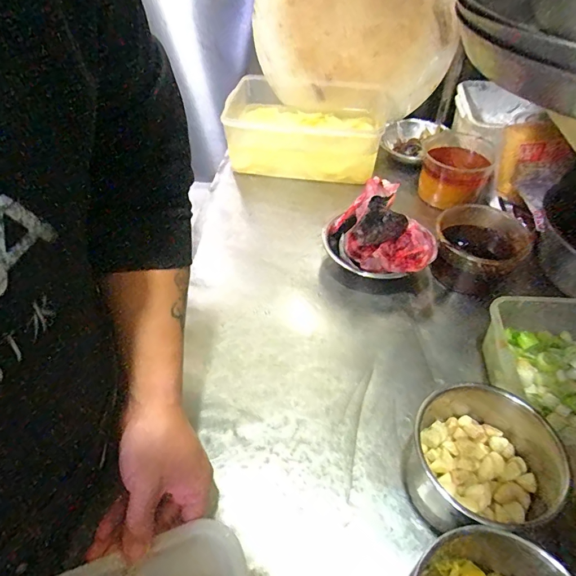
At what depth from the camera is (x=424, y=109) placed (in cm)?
113.7

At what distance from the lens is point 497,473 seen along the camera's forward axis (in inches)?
16.45

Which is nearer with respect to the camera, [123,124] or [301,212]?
[123,124]

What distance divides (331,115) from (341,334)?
578mm

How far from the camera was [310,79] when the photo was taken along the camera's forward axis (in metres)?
0.926

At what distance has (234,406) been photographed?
0.509 m

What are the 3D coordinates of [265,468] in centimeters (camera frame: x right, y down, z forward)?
(-2.5, 20.0, 46.1)

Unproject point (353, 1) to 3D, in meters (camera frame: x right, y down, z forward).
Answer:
(0.124, -0.542, 0.786)

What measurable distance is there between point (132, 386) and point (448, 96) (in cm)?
97.2

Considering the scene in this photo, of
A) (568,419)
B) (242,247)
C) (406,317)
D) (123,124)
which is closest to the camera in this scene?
(123,124)

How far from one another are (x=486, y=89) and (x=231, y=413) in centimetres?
87.1

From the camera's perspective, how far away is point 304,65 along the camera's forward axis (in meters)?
0.912

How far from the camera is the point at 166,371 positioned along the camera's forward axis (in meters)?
0.377

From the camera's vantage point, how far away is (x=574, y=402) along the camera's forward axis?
0.485 meters

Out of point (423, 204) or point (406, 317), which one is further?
point (423, 204)

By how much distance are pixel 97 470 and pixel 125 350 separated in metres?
0.103

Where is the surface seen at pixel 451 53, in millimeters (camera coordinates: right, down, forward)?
(350, -501, 889)

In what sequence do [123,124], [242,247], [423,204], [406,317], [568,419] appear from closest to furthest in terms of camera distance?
[123,124] → [568,419] → [406,317] → [242,247] → [423,204]

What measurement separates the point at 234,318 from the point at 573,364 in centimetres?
44.7

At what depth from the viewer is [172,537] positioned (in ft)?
1.196

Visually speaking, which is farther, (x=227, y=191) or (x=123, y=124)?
(x=227, y=191)

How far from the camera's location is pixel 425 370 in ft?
1.833

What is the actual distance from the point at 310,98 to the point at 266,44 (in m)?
0.144
